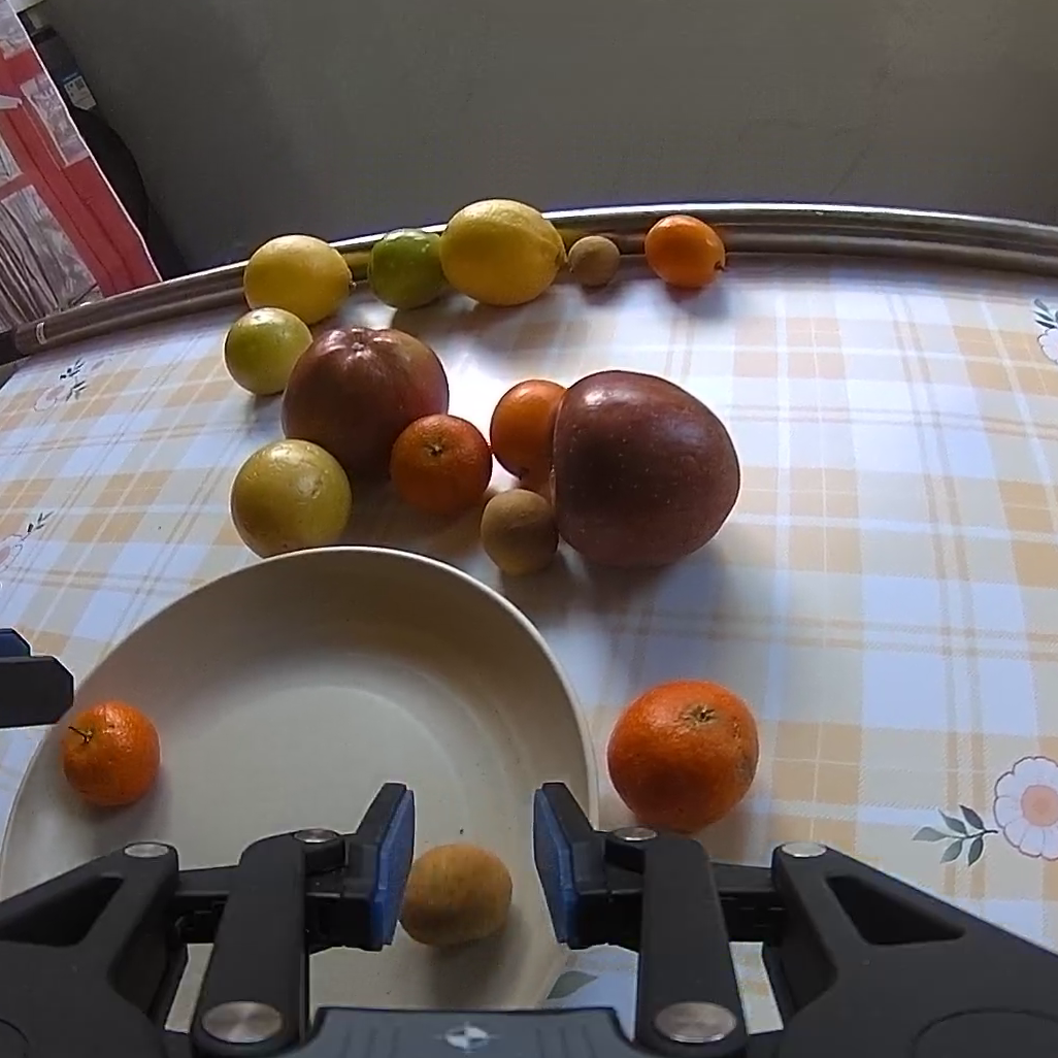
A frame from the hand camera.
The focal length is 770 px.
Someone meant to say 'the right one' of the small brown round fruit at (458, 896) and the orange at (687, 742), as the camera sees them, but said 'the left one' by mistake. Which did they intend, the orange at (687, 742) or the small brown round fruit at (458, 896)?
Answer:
the orange
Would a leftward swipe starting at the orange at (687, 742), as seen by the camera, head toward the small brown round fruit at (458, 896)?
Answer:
yes
